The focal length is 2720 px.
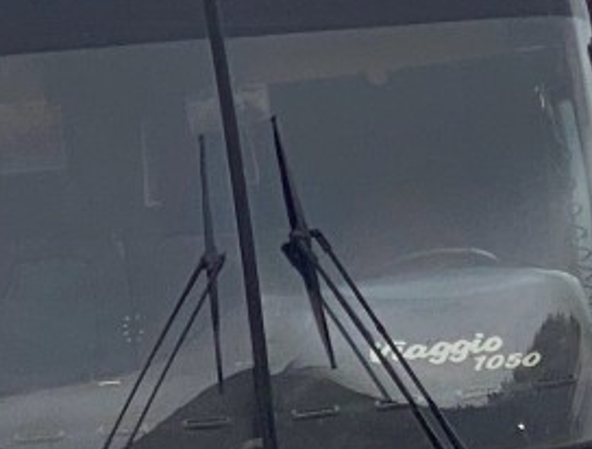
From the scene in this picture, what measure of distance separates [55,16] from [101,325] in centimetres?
94

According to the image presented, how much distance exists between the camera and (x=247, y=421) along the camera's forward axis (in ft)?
24.4

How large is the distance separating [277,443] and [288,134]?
2.98 feet

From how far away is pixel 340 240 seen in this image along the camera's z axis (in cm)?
765

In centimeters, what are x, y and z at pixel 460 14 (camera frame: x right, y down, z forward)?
(48, -61, 803)

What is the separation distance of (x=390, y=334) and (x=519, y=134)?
2.65ft

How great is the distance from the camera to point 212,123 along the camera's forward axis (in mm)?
7694

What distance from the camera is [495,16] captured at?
8067mm

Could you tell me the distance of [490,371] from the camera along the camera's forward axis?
302 inches

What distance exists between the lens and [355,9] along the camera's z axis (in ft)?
26.0

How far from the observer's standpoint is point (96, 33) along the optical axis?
25.6 feet

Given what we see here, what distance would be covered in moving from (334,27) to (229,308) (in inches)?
37.1

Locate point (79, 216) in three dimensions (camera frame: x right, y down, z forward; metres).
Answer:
(-0.61, -0.02, 7.64)

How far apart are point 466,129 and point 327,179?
49 cm

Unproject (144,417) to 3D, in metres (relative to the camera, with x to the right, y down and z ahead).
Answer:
(-0.41, 0.52, 7.39)

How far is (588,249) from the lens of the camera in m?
7.99

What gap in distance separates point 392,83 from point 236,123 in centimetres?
50

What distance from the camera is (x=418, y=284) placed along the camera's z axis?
25.2ft
